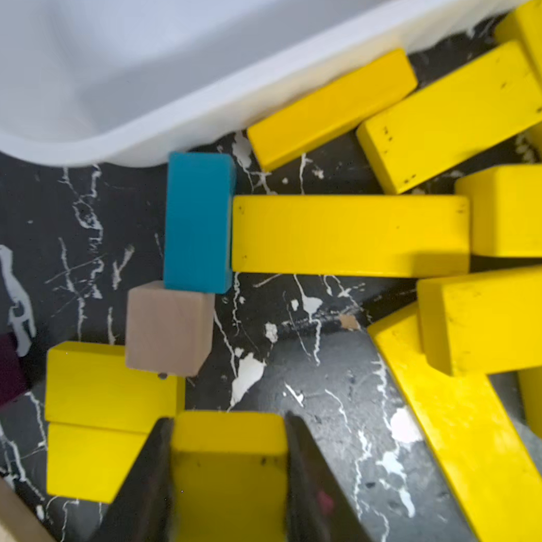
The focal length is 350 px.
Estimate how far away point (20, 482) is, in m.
0.173
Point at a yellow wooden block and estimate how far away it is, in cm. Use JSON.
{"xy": [229, 480], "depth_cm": 7.8}
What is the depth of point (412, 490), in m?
0.147
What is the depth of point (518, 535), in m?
0.129
